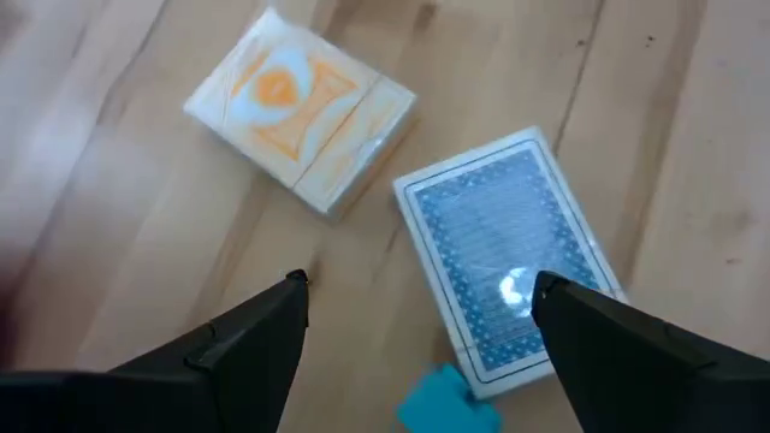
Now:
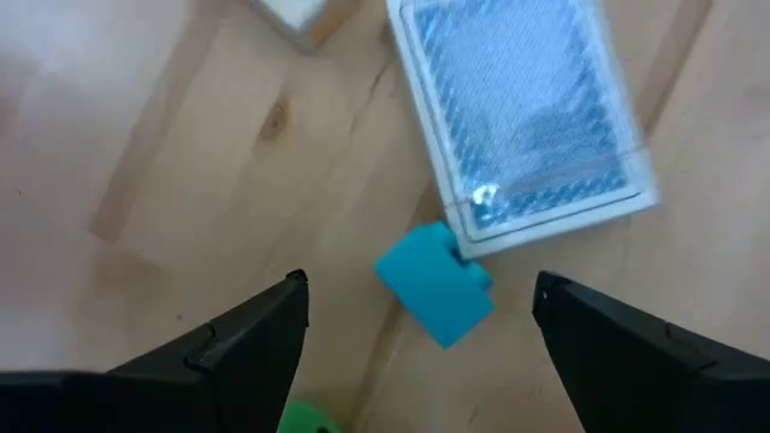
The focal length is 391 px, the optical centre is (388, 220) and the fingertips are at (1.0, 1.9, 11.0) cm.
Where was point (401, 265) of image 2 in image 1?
[420, 412]
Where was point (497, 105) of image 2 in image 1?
[491, 260]
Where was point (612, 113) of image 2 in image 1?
[590, 260]
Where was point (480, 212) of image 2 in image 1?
[487, 355]
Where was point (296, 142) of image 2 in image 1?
[329, 295]
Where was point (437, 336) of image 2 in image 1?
out of view
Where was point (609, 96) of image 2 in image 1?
[585, 246]
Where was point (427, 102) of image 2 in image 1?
[432, 260]
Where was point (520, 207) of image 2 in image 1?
[521, 349]
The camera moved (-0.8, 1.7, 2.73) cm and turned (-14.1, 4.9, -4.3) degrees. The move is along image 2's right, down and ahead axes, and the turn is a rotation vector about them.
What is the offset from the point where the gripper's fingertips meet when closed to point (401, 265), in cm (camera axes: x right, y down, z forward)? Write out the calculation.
Match in image 1: (420, 412)
Lens distortion: small
Corrected for the turn = (420, 412) rotated by (14.1, -4.9, 4.3) degrees = (375, 304)
Disparity in y = 304 - 265 = 39 px
Pixels from centre = 304 - 220 = 84 px
Depth = (focal length * move down - pixels from centre * move ahead) / disparity = (391 * 1.7 - 84 * 2.73) / 39 = (664.7 - 229.32) / 39 = 435.38 / 39 = 11.2 cm
Right of the camera = (x - centre x) * depth / focal length = (401 - 388) * 11.2 / 391 = 0.4 cm
Down from the camera = (y - centre y) * depth / focal length = (265 - 220) * 11.2 / 391 = 1.3 cm
Offset = (right, down, depth) - fingertips = (0.4, 1.3, 11.2) - (1.0, 1.9, 11.0) = (-0.6, -0.6, 0.2) cm
Between the fingers? yes
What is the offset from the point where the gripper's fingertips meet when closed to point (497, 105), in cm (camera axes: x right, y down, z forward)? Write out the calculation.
Match in image 1: (491, 260)
Lens distortion: small
Corrected for the turn = (491, 260) rotated by (14.1, -4.9, 4.3) degrees = (456, 170)
Disparity in y = 170 - 105 = 65 px
Pixels from centre = 170 - 220 = -50 px
Depth = (focal length * move down - pixels from centre * move ahead) / disparity = (391 * 1.7 - (-50) * 2.73) / 65 = (664.7 - (-136.5)) / 65 = 801.2 / 65 = 12.3 cm
Right of the camera = (x - centre x) * depth / focal length = (497 - 388) * 12.3 / 391 = 3.4 cm
Down from the camera = (y - centre y) * depth / focal length = (105 - 220) * 12.3 / 391 = -3.6 cm
Offset = (right, down, depth) - fingertips = (3.4, -3.6, 12.3) - (1.0, 1.9, 11.0) = (2.4, -5.5, 1.3) cm
Between the fingers? no
